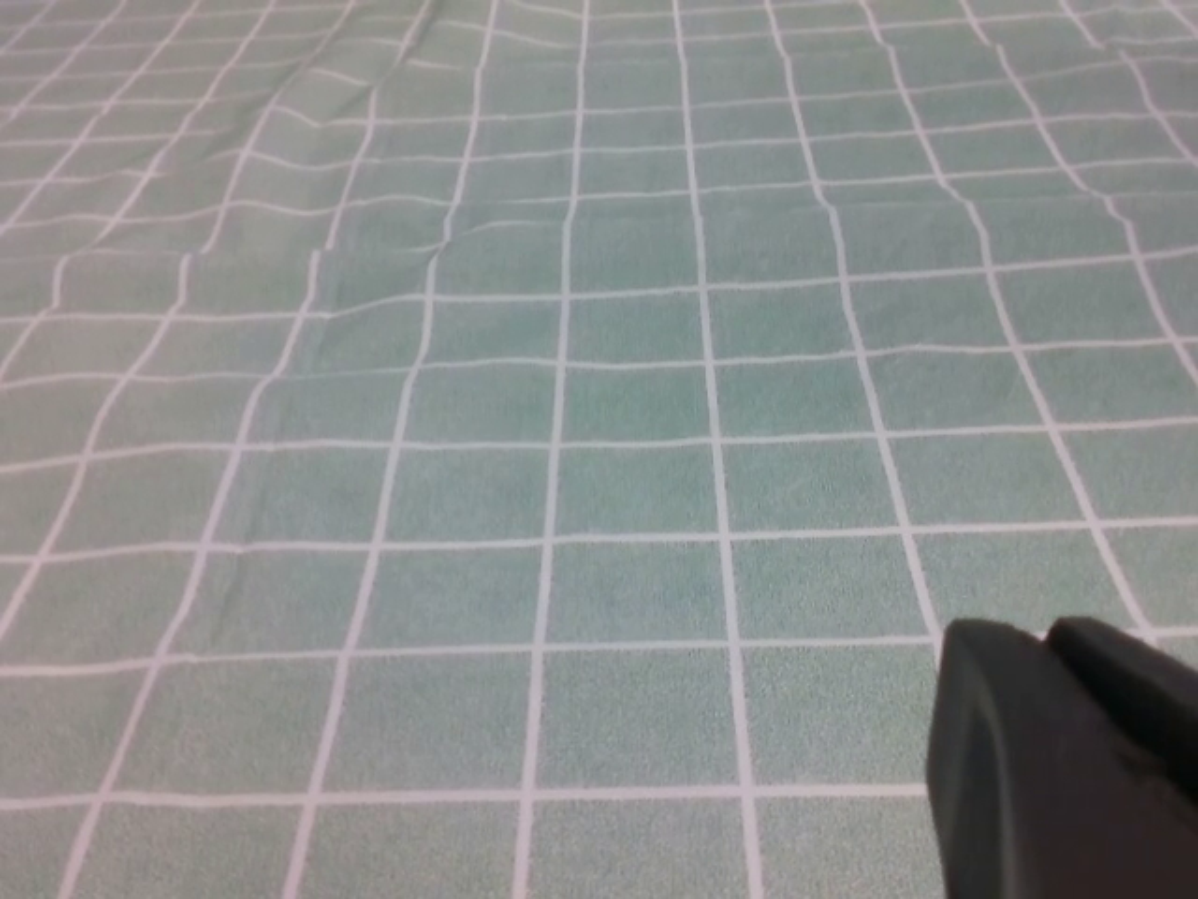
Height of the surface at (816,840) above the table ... 0 mm.
